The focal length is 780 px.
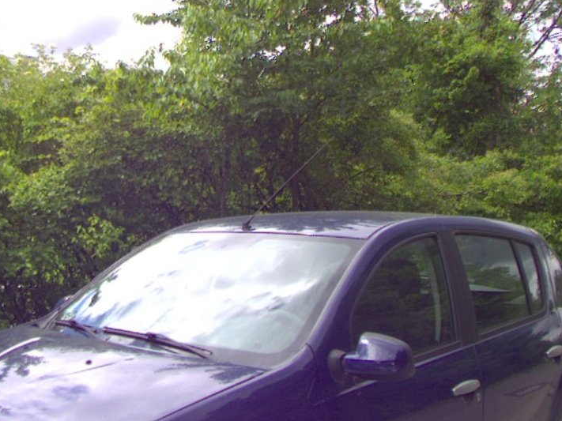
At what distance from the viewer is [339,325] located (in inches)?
201

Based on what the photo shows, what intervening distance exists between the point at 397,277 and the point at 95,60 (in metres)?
6.13

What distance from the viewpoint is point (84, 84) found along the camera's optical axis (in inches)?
379

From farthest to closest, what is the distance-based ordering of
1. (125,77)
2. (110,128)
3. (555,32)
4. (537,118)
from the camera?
(555,32) > (537,118) > (110,128) > (125,77)

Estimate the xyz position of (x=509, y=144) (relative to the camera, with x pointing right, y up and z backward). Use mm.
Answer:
(4506, 1276, -17226)

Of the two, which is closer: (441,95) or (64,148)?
(64,148)

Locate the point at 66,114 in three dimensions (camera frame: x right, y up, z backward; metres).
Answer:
(-2.22, 0.97, -7.94)

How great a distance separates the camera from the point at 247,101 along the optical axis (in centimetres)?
841

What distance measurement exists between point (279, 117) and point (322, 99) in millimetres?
570

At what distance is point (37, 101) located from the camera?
9.04m

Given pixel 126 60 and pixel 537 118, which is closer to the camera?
pixel 126 60

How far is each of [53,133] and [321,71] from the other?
365cm

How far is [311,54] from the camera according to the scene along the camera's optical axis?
1052 cm

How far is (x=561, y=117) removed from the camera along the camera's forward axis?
695 inches

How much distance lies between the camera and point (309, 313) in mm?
4921

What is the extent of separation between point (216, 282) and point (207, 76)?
487 centimetres

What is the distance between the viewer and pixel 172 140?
9.58 m

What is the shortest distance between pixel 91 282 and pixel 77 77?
5713 mm

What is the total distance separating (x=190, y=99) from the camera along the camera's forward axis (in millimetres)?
8465

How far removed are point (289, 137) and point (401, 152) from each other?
1.80 meters

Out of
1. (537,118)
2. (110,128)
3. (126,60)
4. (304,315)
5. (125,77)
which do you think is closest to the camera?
(304,315)

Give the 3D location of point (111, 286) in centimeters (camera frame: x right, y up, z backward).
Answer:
(-78, -34, -357)

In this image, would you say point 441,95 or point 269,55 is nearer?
point 269,55
